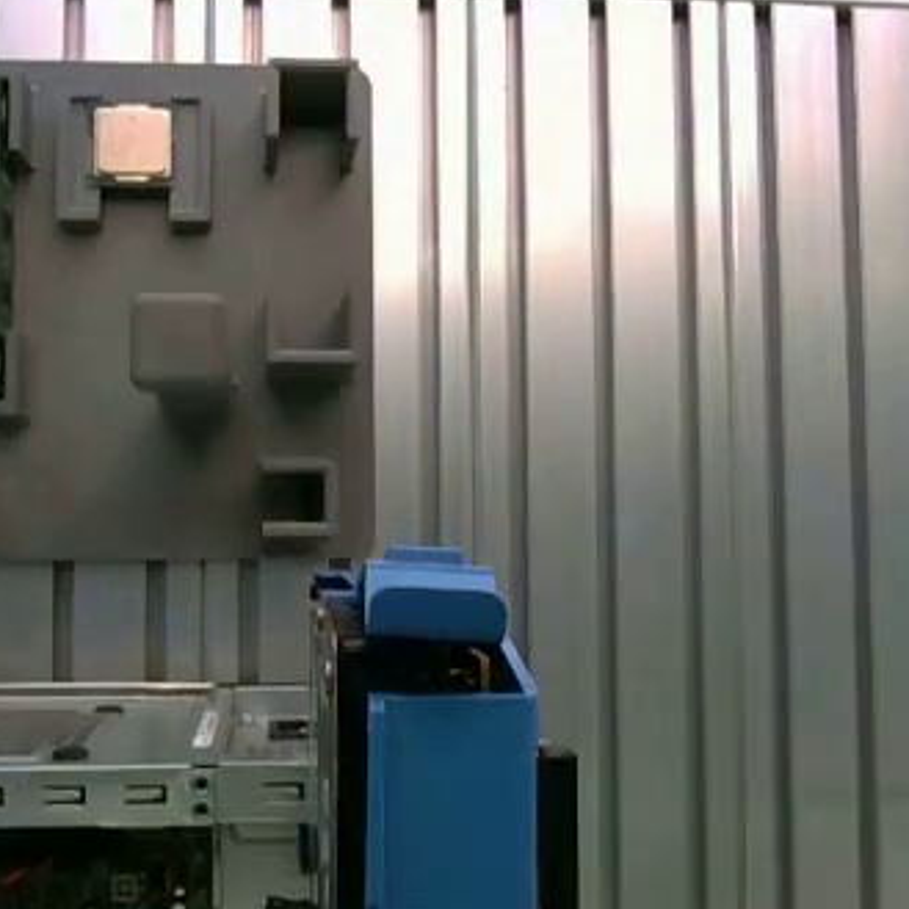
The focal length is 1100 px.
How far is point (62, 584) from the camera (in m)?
0.467
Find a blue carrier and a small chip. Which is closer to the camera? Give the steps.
Blue carrier: pixel (443, 780), depth ≈ 12.8 cm
Small chip: pixel (125, 139), depth ≈ 45.9 cm
Comparison: 12.8 < 45.9
Answer: blue carrier
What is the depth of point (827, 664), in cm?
48.9
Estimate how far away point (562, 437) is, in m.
0.486
